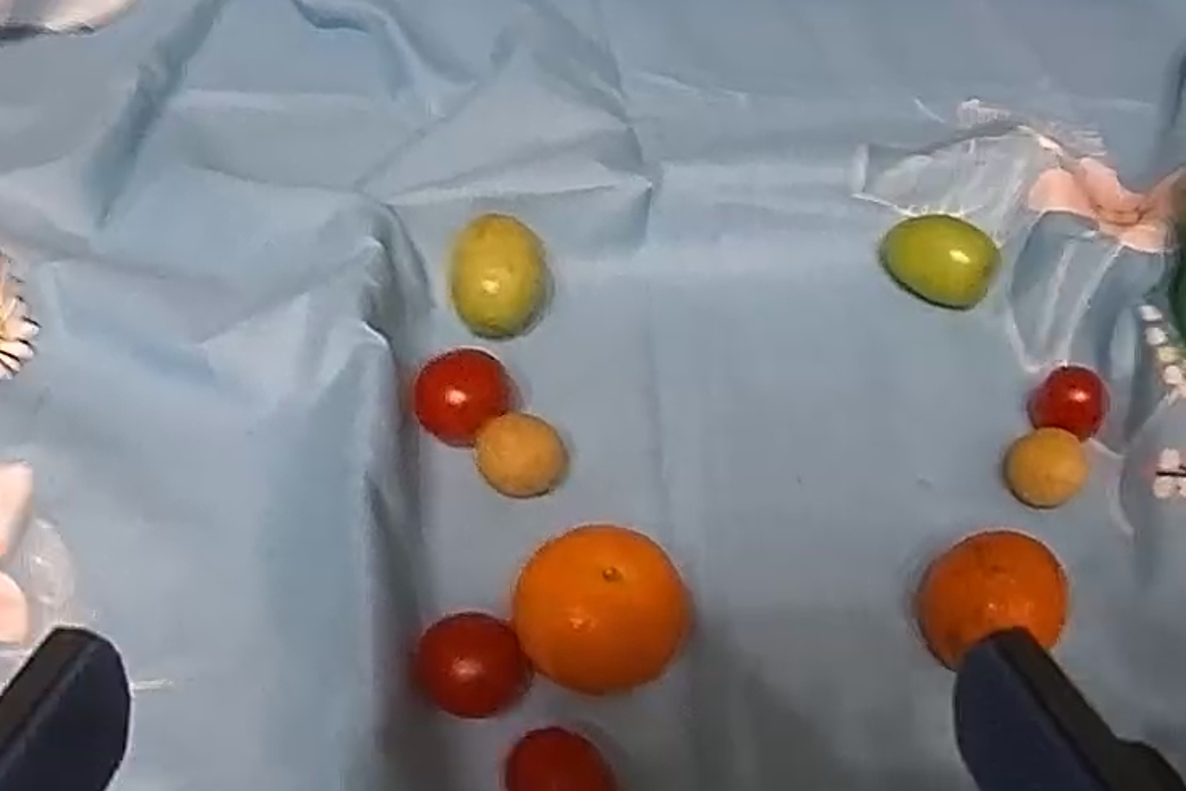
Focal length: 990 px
- Between the red tomato located at x=471, y=667 and the green fruit located at x=930, y=252, what's the distance, in centimeters? Answer in a sentence.
- The green fruit located at x=930, y=252 lies at a distance from the red tomato located at x=471, y=667 of about 23.3 cm.
- Could you tell me whether the red tomato located at x=471, y=667 would fit into a gap 7 cm wide? Answer yes or no.
- yes
- For this photo, is the red tomato located at x=471, y=667 or the green fruit located at x=930, y=252 closer to the camera? Answer in a sentence.
- Depth-wise, of the red tomato located at x=471, y=667 and the green fruit located at x=930, y=252, the nearer is the red tomato.
